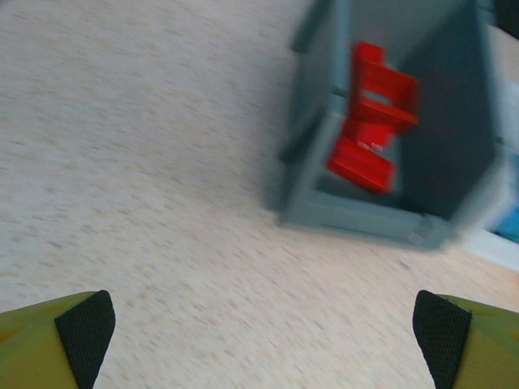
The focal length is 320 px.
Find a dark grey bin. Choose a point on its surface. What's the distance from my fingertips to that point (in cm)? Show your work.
Where the fingertips would meet: pixel (263, 310), depth ≈ 9.3 cm
Dark grey bin: pixel (435, 40), depth ≈ 32.8 cm
Ahead = object depth - fingertip depth = 32.8 - 9.3 = 23.5 cm
Right of the fingertips ≈ 18.3 cm
Down from the fingertips ≈ -19.5 cm
Straight-line distance = √(ahead² + right² + down²) = √(23.5² + 18.3² + (-19.5)²) = 35.6 cm
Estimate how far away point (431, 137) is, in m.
0.305
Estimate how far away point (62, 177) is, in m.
0.255
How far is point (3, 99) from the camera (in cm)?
26.0
